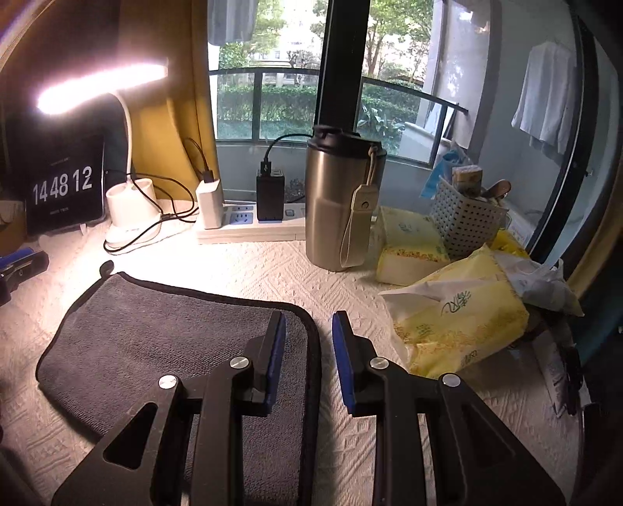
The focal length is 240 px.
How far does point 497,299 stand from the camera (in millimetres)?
143

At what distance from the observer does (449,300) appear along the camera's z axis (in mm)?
165

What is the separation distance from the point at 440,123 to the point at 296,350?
2216mm

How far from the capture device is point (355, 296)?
0.917 ft

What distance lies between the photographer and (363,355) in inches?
3.37

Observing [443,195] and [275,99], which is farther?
[275,99]

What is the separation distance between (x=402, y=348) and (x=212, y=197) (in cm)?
28.3

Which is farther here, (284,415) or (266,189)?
(266,189)

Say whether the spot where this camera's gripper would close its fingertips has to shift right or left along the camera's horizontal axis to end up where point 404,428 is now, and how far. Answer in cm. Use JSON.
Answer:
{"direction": "right", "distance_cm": 2.5}

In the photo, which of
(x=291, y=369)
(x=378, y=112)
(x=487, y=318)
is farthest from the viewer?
(x=378, y=112)

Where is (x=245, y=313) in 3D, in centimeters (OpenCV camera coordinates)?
(-6.4, 6.0, 23.5)

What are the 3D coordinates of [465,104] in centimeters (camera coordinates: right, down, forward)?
(138.2, -131.7, 146.9)

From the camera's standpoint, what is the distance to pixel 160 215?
1.196ft

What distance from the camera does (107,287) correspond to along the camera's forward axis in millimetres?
218

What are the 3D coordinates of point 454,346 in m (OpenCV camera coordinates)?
(0.124, 0.078, 0.165)

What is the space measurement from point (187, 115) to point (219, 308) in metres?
0.280

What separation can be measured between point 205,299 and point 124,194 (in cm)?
24.6

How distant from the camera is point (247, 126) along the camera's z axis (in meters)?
1.797

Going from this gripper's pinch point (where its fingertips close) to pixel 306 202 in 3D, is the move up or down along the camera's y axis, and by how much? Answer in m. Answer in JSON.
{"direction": "up", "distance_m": 0.099}

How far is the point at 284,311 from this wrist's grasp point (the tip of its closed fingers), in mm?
118

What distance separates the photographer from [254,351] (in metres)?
0.089

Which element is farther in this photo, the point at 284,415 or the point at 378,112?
the point at 378,112

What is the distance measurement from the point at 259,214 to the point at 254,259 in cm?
6.6

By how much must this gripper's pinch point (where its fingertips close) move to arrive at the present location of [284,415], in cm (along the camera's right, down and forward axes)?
(-1.9, 8.6, 2.4)

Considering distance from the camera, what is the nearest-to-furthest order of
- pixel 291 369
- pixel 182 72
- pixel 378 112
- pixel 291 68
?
pixel 291 369 < pixel 182 72 < pixel 291 68 < pixel 378 112

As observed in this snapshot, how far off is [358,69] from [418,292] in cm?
41.2

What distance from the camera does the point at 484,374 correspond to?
0.609ft
